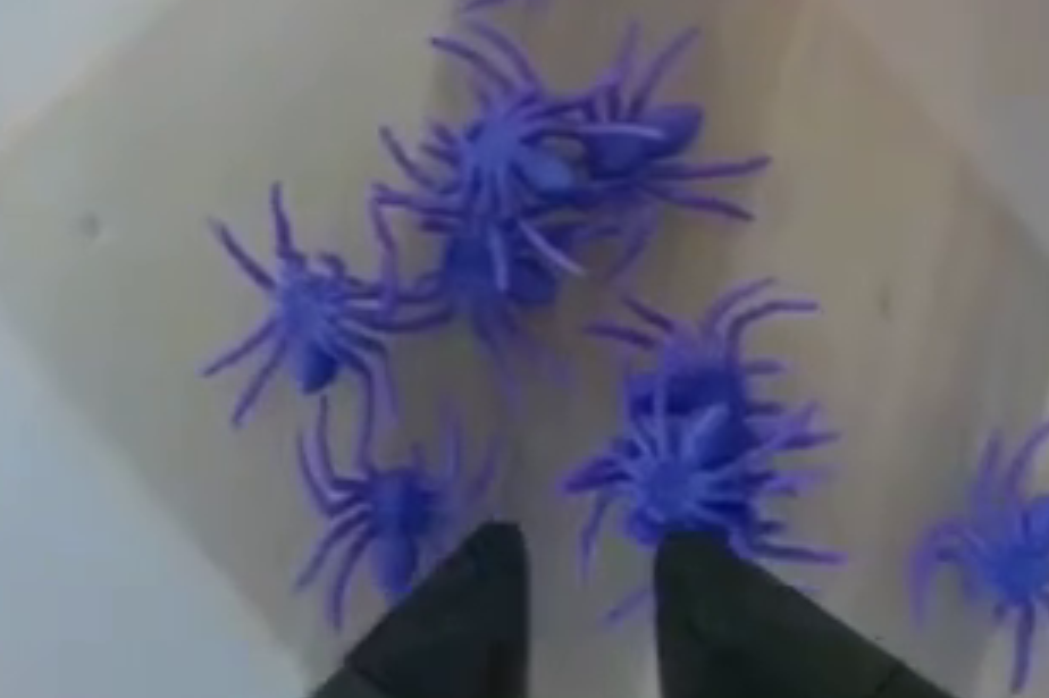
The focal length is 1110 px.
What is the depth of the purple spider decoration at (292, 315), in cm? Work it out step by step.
Physical size: about 2.7 cm
Edge pixels: (272, 185), (304, 391)
Size in pixels = sqrt((304 - 272)^2 + (391 - 185)^2) = 208 px
Distance from the camera = focal length * physical size / size in pixels = 1110 * 2.7 / 208 = 14.4 cm
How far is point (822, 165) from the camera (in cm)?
14.3
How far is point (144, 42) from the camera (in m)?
0.143
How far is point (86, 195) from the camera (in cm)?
14.4
